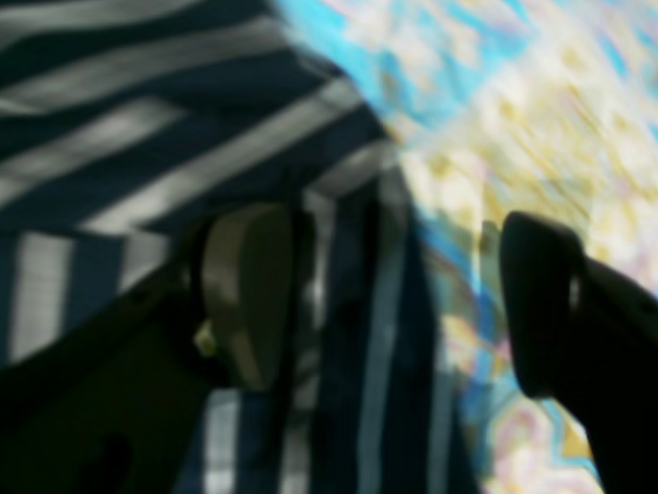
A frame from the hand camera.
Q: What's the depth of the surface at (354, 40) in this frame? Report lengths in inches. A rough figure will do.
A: That's 6 in.
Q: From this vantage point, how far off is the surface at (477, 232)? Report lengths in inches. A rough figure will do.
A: 6 in, roughly.
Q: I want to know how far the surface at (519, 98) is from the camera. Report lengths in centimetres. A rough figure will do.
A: I'd say 16 cm.
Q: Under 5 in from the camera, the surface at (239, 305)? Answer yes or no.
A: yes
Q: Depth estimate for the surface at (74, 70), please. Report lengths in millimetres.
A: 139 mm, roughly.
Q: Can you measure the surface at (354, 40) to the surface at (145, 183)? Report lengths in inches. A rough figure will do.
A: Somewhere around 3 in.
